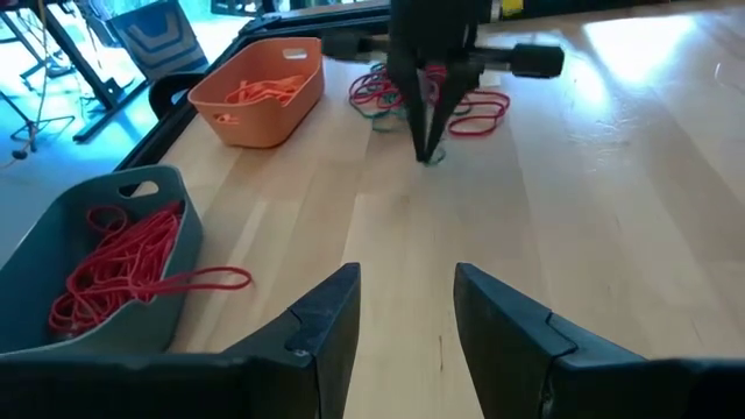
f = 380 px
Question: Toward which side of the frame must the slate blue basket at pixel x=61, y=240 be moved to get to the orange basket at pixel x=254, y=123? Say left or right.
Answer: right

Question: On the screen, which way vertically is the slate blue basket at pixel x=61, y=240 from the orange basket at pixel x=254, y=123? Up or down?
Answer: down

Question: would the gripper's fingertips end up short of the orange basket at pixel x=254, y=123 after going 40 centimetres forward? Write 1 for yes and 0 for no.
Answer: 0

Question: Would a 7.8 centimetres forward shift leave the gripper's fingertips short of the slate blue basket at pixel x=61, y=240? Write 1 for yes and 0 for no.
Answer: 1

